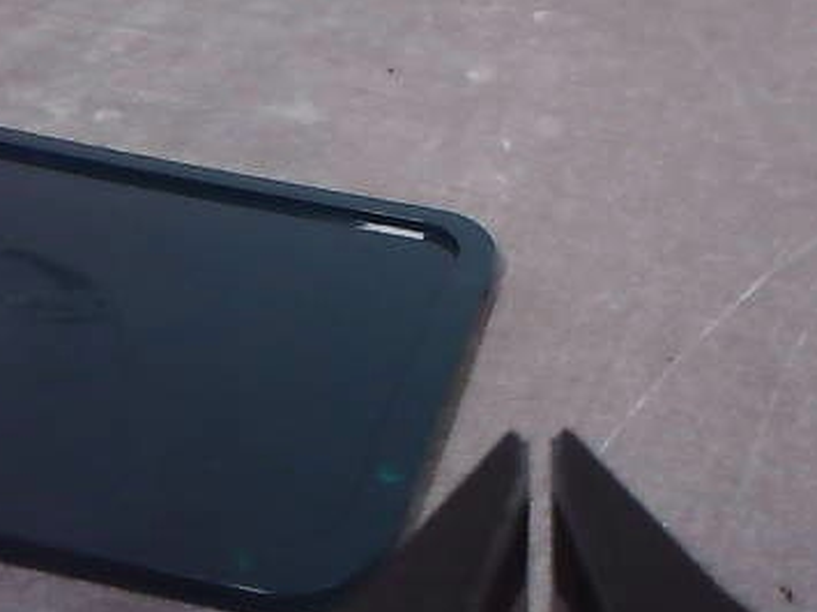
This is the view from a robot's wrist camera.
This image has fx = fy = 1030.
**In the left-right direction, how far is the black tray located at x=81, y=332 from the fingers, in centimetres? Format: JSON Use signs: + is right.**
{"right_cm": -13.1}

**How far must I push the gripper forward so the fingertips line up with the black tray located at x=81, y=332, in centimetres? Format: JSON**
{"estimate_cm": 16.4}

